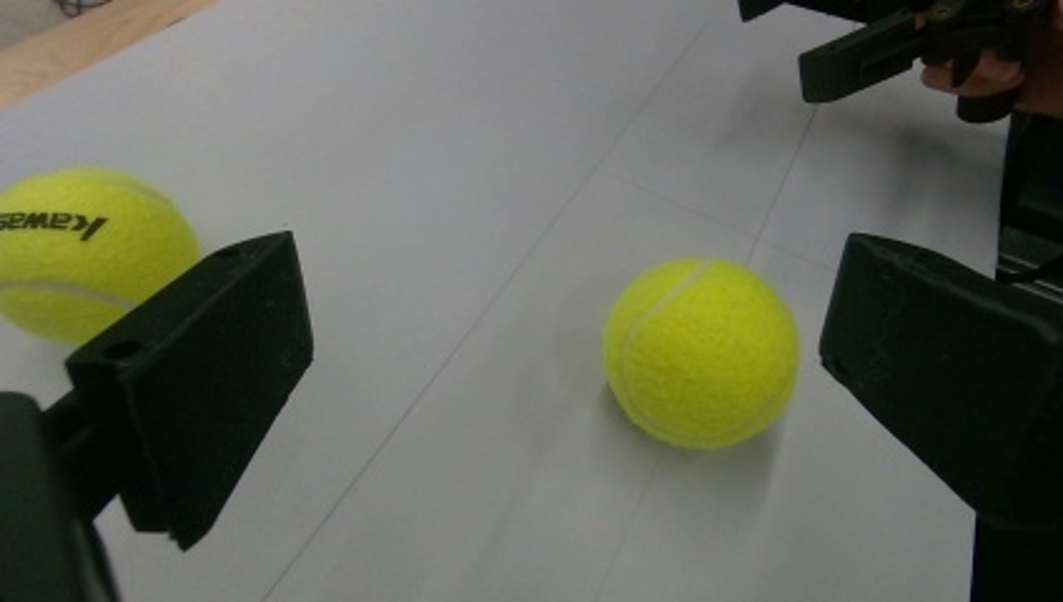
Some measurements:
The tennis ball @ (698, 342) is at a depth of 17 centimeters.
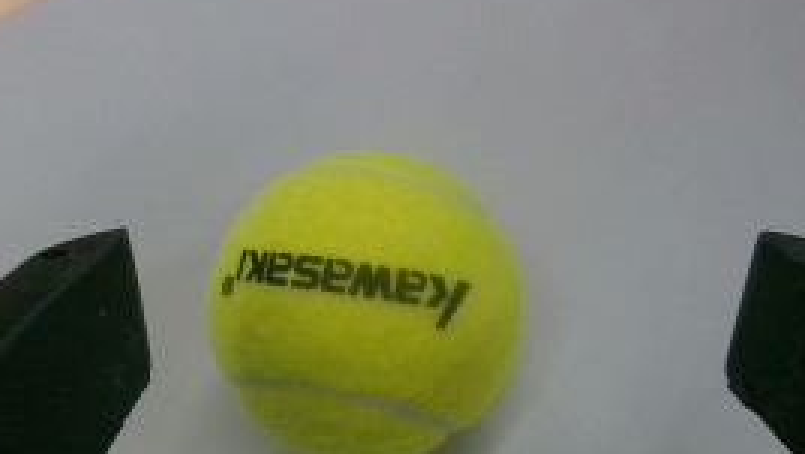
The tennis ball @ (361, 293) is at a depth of 11 centimeters.
